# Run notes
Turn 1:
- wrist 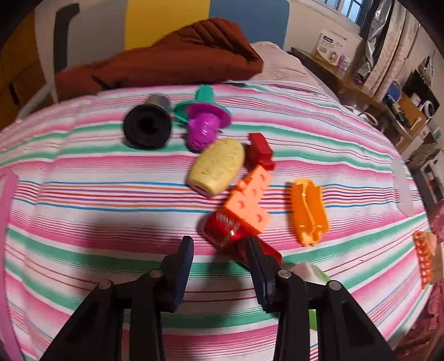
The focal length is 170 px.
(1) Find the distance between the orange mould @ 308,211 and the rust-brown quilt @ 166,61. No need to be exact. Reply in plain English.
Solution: From the orange mould @ 308,211 to the rust-brown quilt @ 166,61 it is 33 cm.
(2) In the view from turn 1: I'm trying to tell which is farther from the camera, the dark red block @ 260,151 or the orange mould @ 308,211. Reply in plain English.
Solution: Between the orange mould @ 308,211 and the dark red block @ 260,151, the one that lies farther from the camera is the dark red block.
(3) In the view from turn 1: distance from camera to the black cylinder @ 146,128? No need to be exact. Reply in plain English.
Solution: Measured from the camera, the black cylinder @ 146,128 is 18 cm away.
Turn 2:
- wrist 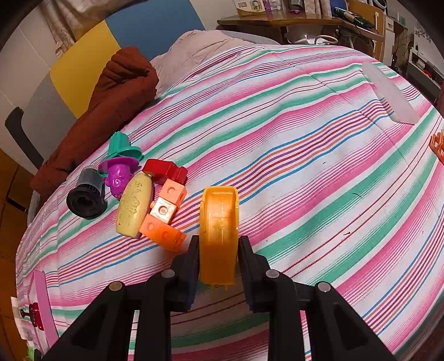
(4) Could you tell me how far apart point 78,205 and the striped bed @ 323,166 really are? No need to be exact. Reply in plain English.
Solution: Measured in 3D, the distance from point 78,205 to the striped bed @ 323,166 is 31 cm.
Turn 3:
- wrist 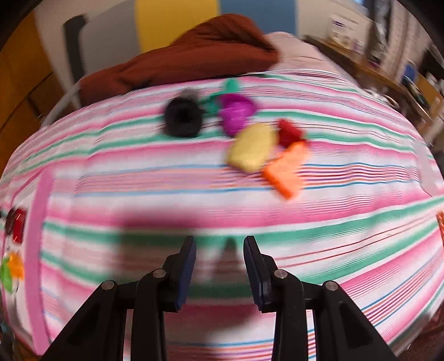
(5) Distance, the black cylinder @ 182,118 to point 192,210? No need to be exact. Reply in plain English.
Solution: The actual distance between the black cylinder @ 182,118 and point 192,210 is close to 12 cm.
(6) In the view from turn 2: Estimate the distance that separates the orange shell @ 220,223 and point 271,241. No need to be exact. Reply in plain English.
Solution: The segment joining the orange shell @ 220,223 and point 271,241 has a length of 5 cm.
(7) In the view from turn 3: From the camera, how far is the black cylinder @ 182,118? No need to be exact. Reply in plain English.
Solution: The black cylinder @ 182,118 appears at a camera distance of 21 cm.
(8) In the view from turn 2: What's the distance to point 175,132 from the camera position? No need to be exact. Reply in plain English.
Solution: Judging by eye, point 175,132 is 23 cm from the camera.
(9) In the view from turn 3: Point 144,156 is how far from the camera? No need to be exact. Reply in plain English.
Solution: Point 144,156 lies at roughly 21 cm from the camera.
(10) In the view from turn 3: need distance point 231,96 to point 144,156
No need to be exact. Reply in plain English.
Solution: Taking depth into account, point 231,96 and point 144,156 are 13 cm apart.
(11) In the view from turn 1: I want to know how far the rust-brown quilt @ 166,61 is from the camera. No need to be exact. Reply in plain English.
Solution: The picture puts the rust-brown quilt @ 166,61 at a depth of 26 cm.
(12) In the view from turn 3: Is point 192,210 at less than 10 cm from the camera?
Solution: no
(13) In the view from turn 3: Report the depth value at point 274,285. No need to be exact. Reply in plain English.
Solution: Along the camera's viewing axis, point 274,285 is 7 cm out.
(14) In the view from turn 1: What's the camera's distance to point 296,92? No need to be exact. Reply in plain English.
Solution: From the lens, point 296,92 is about 35 cm away.
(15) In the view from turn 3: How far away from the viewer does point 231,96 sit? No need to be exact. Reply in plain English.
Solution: In camera coordinates, point 231,96 has a depth of 20 cm.
